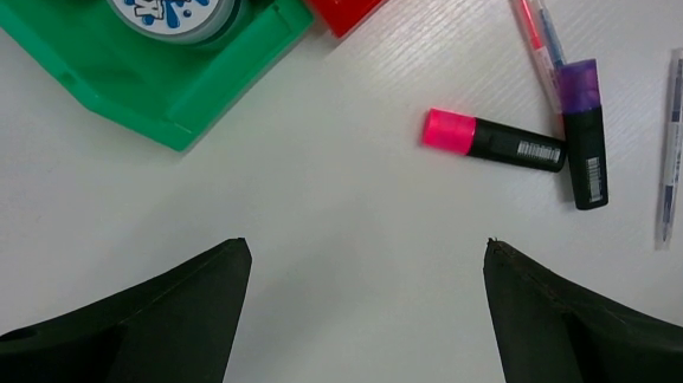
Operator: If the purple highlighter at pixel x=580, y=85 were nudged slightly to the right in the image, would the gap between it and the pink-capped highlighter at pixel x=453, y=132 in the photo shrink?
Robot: No
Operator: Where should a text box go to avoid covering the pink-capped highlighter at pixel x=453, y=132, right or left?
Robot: Left
